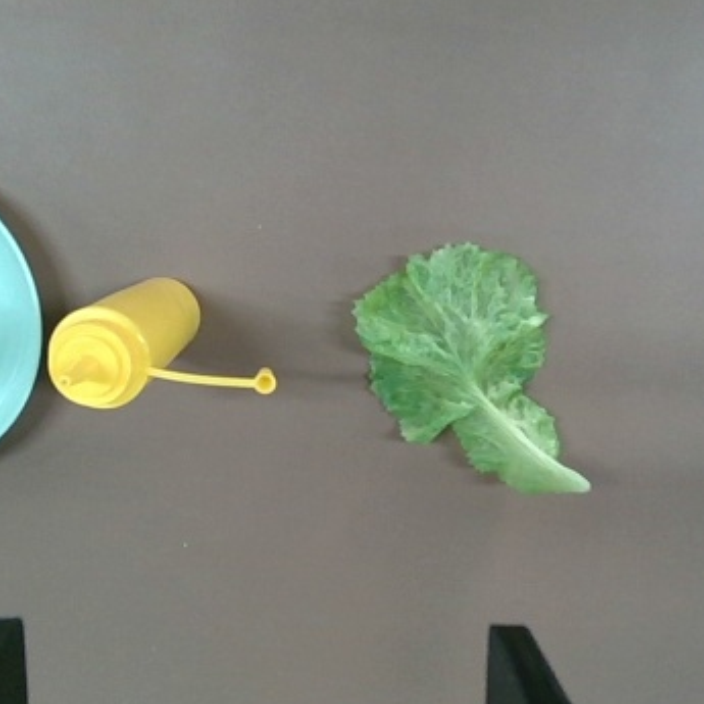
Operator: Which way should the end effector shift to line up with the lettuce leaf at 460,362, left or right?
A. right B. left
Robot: A. right
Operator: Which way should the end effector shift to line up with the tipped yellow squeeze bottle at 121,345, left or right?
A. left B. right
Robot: A. left
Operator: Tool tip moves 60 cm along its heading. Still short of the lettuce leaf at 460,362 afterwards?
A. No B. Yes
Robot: A. No
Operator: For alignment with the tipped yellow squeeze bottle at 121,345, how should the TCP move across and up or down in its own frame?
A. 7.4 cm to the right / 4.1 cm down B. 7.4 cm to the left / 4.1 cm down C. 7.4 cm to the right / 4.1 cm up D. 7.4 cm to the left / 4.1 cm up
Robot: D. 7.4 cm to the left / 4.1 cm up
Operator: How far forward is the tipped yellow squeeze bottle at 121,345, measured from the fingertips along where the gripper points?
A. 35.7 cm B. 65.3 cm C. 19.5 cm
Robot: C. 19.5 cm
